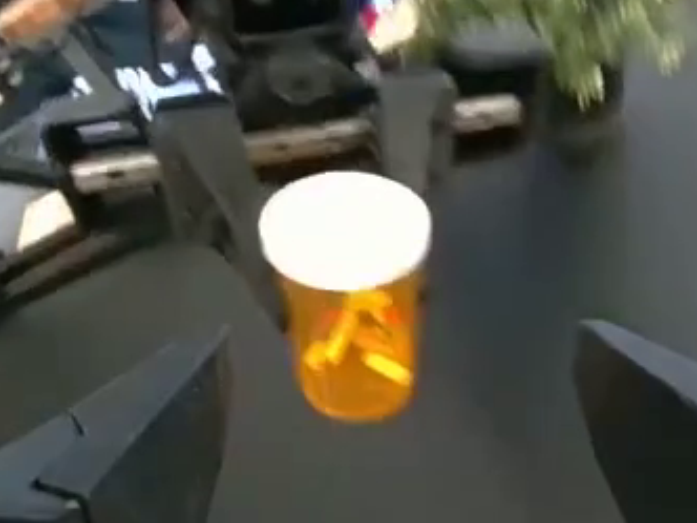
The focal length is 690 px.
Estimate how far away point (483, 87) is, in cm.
25.8
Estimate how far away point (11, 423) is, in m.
0.57
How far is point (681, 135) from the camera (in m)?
0.47
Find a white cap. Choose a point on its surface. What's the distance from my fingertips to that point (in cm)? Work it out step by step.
Where the fingertips would meet: pixel (423, 364), depth ≈ 10.9 cm
White cap: pixel (347, 225), depth ≈ 19.1 cm
Ahead = object depth - fingertip depth = 19.1 - 10.9 = 8.2 cm
Right of the fingertips ≈ -1.3 cm
Down from the fingertips ≈ -2.5 cm
Total distance = sqrt(ahead^2 + right^2 + down^2) = sqrt(8.2^2 + (-1.3)^2 + (-2.5)^2) = 8.7 cm
